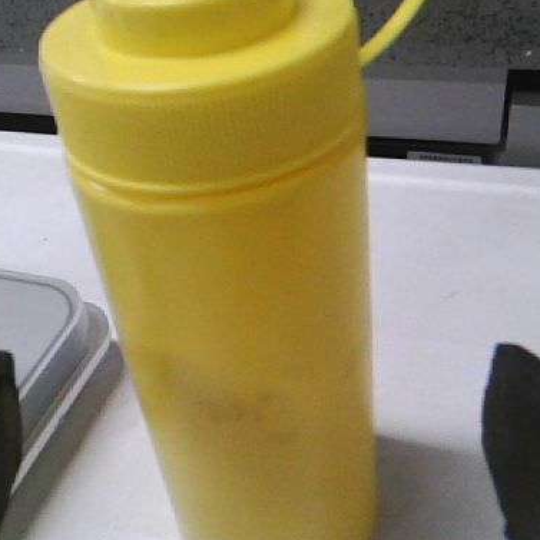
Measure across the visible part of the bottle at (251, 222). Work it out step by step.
True span: about 5.6 cm
Opposite edges: (88, 227), (366, 219)
Span in the image = sqrt((366 - 88)^2 + (227 - 219)^2) = 278 px
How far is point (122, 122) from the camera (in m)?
0.112
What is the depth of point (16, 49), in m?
0.416
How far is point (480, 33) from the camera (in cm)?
33.0
